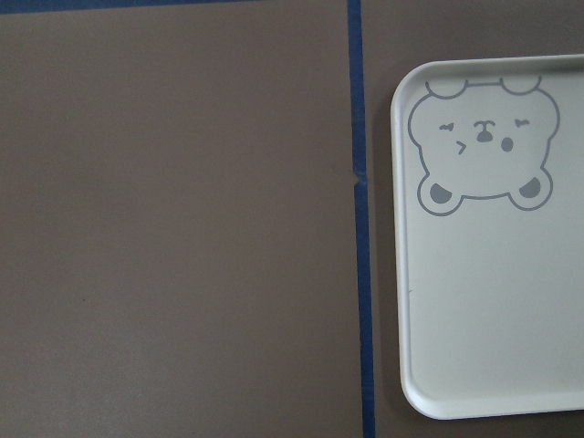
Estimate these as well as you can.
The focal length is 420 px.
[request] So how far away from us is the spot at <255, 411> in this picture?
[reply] It's roughly 0.334 m from the lens.
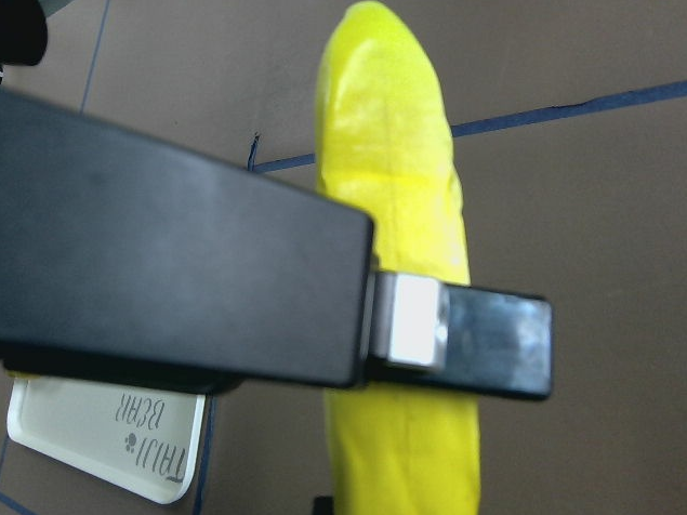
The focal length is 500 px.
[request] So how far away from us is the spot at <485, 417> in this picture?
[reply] It's roughly 0.314 m from the lens.
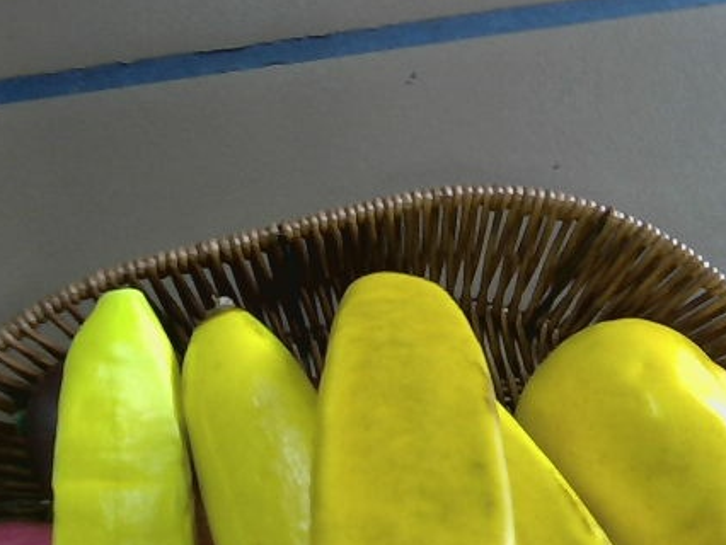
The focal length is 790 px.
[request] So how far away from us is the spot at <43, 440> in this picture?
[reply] It's roughly 0.230 m from the lens.
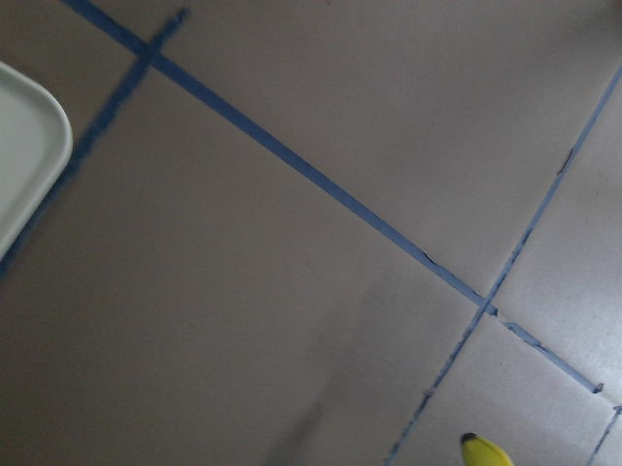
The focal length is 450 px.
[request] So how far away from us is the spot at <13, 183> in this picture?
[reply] It's roughly 0.264 m from the lens.
